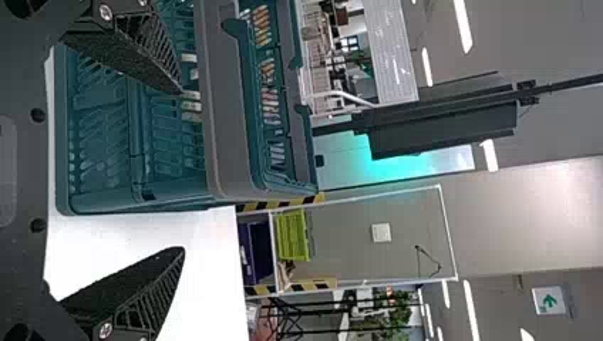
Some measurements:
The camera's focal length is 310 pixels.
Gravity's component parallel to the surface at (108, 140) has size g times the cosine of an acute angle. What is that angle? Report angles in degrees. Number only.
0
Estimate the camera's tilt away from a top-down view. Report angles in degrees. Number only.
78
